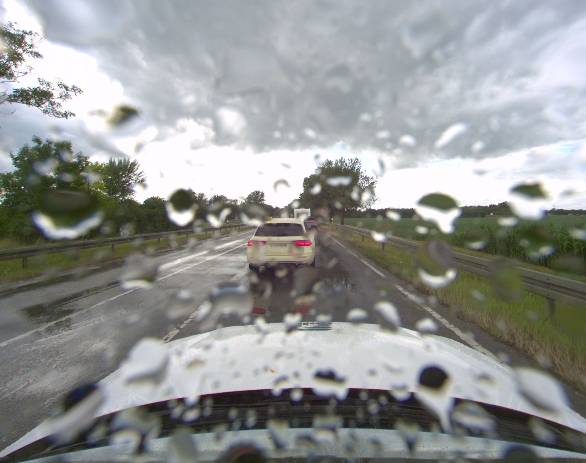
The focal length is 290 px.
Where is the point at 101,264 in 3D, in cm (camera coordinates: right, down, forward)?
(-687, 114, 1074)

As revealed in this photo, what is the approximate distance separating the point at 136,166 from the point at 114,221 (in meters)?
16.5

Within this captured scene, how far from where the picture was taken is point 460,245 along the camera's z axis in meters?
19.6

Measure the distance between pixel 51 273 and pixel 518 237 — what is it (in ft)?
63.8

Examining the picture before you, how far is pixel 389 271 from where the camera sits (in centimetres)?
758

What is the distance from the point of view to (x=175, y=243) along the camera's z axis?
17.2 metres

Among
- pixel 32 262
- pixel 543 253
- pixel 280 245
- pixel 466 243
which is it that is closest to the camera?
pixel 280 245

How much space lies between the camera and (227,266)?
911 centimetres

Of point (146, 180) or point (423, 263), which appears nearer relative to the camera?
point (423, 263)

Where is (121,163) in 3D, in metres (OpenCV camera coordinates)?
(-26.96, -10.75, 45.97)

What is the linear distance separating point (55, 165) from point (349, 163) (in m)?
37.9

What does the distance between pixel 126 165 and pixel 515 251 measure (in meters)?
50.0

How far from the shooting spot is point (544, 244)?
12419 mm

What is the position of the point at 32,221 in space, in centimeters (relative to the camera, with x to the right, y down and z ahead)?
(-2266, -92, 2615)

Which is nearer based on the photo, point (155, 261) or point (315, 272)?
point (315, 272)

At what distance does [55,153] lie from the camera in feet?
86.5

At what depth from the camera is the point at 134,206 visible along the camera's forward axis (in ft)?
126

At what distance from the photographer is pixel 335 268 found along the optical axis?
8.25 meters

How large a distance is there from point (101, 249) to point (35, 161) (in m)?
17.9

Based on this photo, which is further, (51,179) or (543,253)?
(51,179)

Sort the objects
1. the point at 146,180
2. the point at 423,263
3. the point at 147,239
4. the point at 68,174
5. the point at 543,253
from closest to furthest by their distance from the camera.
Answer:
the point at 423,263
the point at 543,253
the point at 147,239
the point at 68,174
the point at 146,180

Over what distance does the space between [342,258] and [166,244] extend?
11.0 metres

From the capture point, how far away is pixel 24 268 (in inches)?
369
